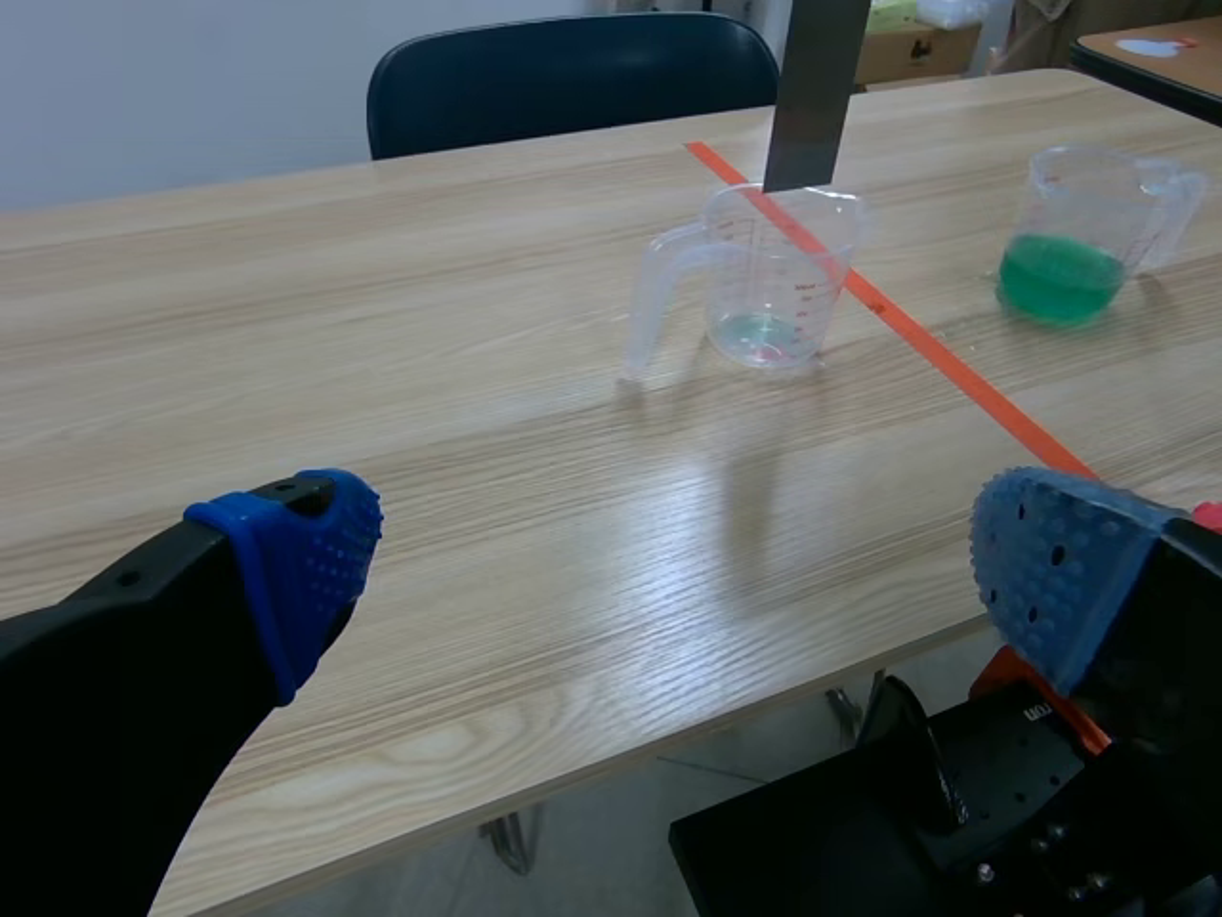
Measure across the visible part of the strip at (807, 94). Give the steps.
Real size: about 3.3 cm
Opposite edges: (778, 89), (848, 101)
Size in pixels = sqrt((848 - 778)^2 + (101 - 89)^2) = 71 px
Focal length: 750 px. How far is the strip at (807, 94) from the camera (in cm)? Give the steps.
Distance from the camera = focal length * real size / size in pixels = 750 * 3.3 / 71 = 34.9 cm
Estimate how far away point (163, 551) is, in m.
0.08
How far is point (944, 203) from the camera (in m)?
0.63
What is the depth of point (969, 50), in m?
2.09
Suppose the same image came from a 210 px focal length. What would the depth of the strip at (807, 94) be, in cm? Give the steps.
Distance from the camera = focal length * real size / size in pixels = 210 * 3.3 / 71 = 9.8 cm
